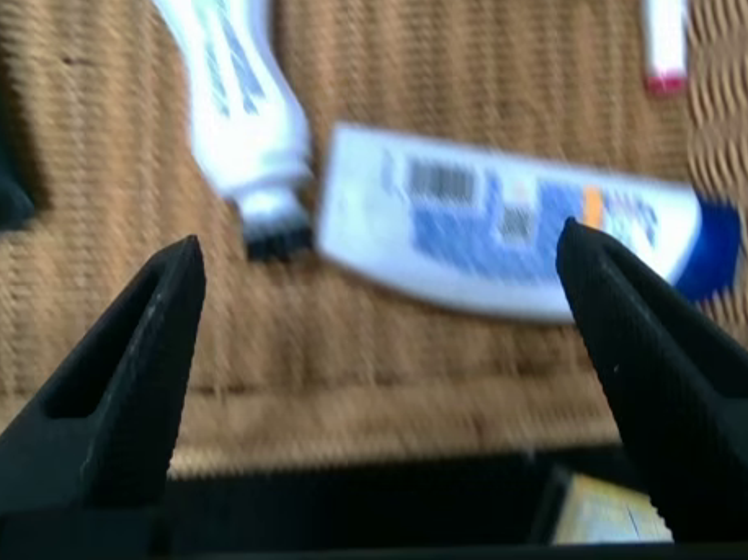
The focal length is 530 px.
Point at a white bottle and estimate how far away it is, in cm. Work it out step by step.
Pixel: (252, 142)
Edge pixels: (192, 121), (291, 92)
Apparent span = √((291 - 192)² + (121 - 92)²) = 103 px
Actual span ≈ 3.6 cm
Distance from the camera = focal length × actual span / apparent span = 530 × 3.6 / 103 = 18.5 cm
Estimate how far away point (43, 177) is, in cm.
20.7
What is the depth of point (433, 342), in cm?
22.6
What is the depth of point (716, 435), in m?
0.071
